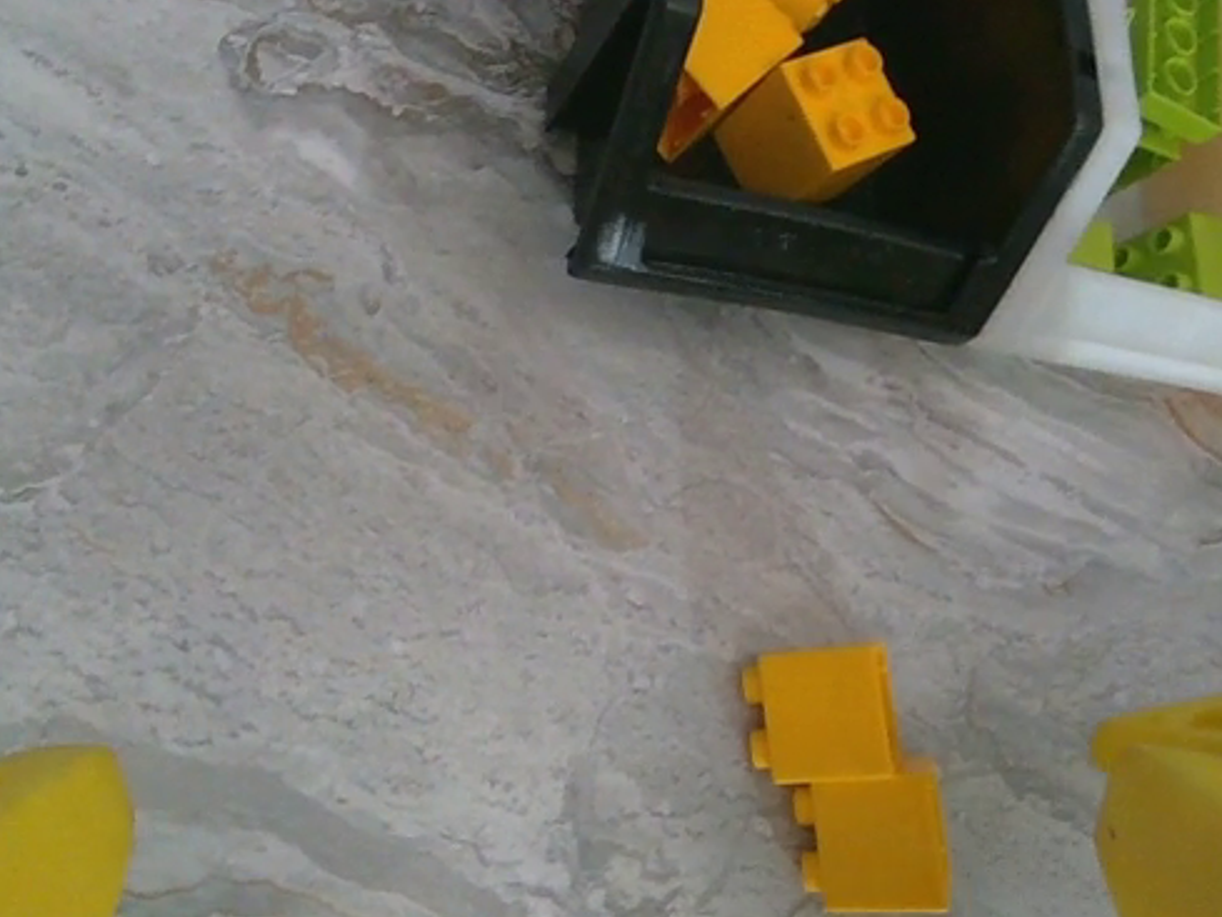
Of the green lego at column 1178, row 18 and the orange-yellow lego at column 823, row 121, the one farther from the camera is the green lego.
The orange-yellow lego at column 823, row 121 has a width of 4.6 cm.
